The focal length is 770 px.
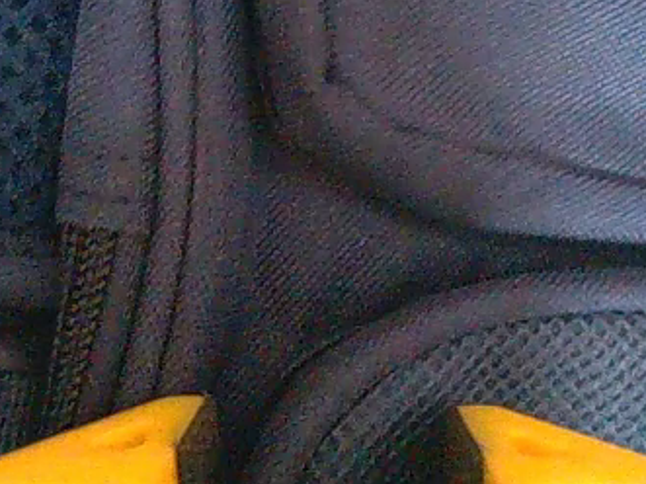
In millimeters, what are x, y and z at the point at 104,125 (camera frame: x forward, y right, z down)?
(89, -26, -14)

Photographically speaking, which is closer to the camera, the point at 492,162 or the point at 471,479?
the point at 471,479

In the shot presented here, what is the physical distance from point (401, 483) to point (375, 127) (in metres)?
0.044

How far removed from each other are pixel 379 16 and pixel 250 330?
0.147 feet

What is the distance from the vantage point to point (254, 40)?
0.096 m

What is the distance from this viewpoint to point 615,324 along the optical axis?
0.349 ft

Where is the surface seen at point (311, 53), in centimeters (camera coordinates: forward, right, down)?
(9.5, -0.1, -2.4)

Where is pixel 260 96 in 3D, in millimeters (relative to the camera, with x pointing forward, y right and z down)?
(100, -8, -19)

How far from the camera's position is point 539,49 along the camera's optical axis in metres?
0.105

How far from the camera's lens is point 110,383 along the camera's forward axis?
0.093m

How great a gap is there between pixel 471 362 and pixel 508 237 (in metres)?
0.021

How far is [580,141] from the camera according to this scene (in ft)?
0.355

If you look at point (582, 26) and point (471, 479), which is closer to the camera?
point (471, 479)

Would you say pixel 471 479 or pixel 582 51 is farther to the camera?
pixel 582 51

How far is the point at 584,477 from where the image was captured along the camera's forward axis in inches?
2.94

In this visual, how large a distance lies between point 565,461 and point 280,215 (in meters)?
0.046

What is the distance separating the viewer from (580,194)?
109 millimetres

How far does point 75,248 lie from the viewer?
0.091m

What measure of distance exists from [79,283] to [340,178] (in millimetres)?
36

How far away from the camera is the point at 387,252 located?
0.108 m

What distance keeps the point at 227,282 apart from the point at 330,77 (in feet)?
0.095
